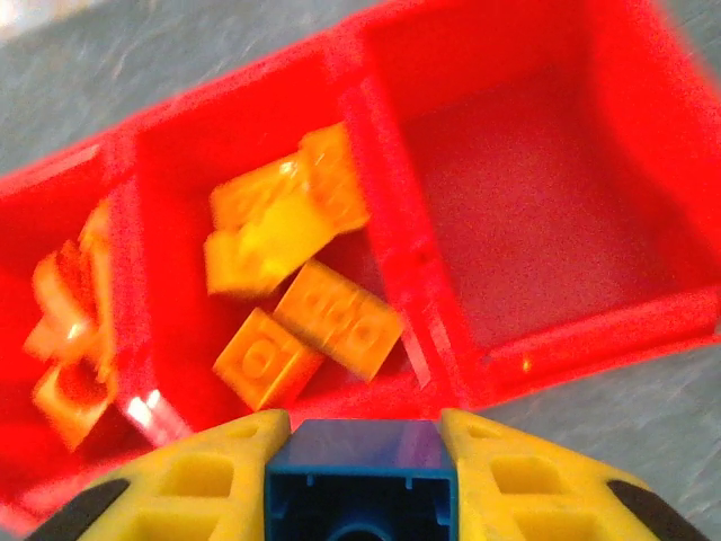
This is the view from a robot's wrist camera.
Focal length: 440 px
The length of the yellow-orange lego at (346, 321) is about 0.062 meters.
In reality, the yellow-orange lego at (346, 321) is 0.036 meters wide.
From the viewpoint of this photo, the blue lego at (319, 468) is 0.069 meters away.
